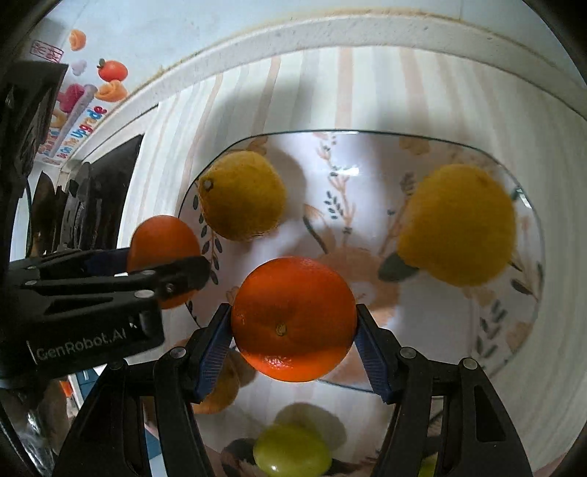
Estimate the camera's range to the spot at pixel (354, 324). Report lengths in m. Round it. Approx. 0.09 metres.
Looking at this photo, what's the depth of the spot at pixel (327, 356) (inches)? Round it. Approx. 3 inches.
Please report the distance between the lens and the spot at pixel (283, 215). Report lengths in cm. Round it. Approx. 16 centimetres.
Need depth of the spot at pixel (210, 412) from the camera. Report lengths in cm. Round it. Approx. 13 centimetres.
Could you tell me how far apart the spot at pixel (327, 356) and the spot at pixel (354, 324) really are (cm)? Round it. Approx. 2 centimetres.
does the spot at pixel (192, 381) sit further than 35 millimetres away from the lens Yes.
